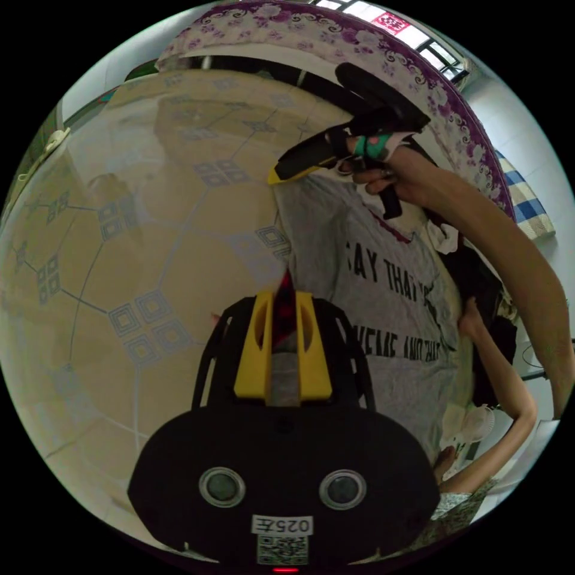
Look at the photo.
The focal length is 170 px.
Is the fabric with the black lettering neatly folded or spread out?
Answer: Spread out
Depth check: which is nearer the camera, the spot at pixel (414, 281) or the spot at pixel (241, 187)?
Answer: spot at pixel (241, 187)
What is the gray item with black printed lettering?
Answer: A shirt
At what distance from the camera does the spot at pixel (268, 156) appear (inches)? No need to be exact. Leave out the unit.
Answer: 10
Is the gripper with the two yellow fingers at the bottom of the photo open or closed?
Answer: It looks nearly closed, with only a narrow gap between its fingers.
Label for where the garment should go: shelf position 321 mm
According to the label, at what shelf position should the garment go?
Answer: The garment should go at shelf position 321 mm.
